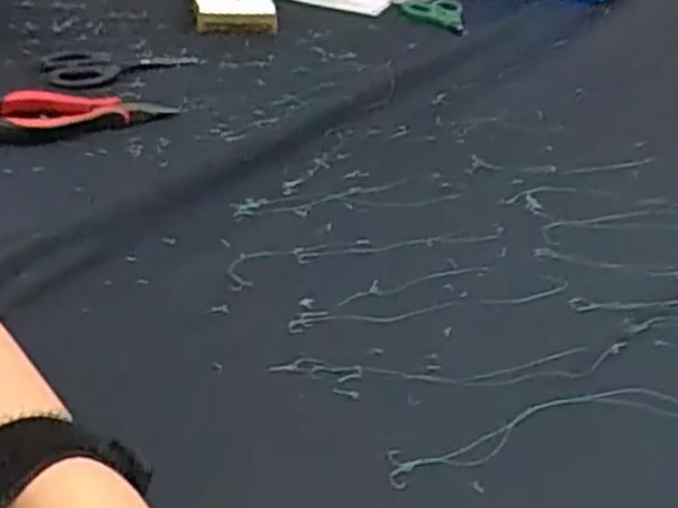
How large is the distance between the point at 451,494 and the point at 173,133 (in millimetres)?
318

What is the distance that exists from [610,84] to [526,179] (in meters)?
0.20

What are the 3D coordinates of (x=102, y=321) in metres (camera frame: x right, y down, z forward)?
(-0.111, 0.031, 0.377)

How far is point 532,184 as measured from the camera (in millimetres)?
520

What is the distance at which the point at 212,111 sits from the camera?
567 mm

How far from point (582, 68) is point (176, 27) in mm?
359

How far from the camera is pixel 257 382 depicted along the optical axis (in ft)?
1.16

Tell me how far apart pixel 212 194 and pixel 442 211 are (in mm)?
136

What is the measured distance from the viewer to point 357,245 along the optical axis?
1.458 ft

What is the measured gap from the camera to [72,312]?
1.243ft

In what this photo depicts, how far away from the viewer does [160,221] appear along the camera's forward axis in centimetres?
43.8

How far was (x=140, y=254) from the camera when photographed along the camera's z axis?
414mm

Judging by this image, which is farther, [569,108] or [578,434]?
[569,108]

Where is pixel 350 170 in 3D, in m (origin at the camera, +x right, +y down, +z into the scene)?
(0.007, -0.053, 0.509)

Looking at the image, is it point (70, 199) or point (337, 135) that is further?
point (337, 135)

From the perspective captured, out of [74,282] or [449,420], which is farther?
[74,282]

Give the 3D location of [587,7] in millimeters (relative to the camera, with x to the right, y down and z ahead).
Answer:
(261, -260, 843)

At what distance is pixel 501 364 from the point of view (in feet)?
1.23

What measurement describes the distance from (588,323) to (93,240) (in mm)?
257

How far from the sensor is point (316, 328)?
38.3cm

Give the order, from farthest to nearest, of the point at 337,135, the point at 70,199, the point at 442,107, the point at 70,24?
the point at 70,24
the point at 442,107
the point at 337,135
the point at 70,199

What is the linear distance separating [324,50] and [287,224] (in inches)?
10.69

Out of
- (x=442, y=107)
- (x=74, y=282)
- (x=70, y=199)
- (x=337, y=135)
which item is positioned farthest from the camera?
(x=442, y=107)
